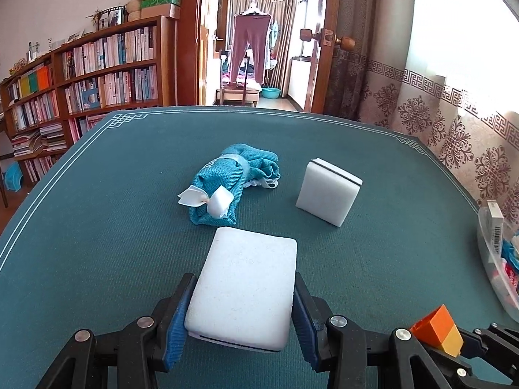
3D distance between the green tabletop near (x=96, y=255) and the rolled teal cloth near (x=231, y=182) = 13.3 centimetres
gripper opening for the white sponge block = 4.5 centimetres
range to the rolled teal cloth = 18.1 centimetres
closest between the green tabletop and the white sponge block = the white sponge block
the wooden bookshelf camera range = 92.3 centimetres
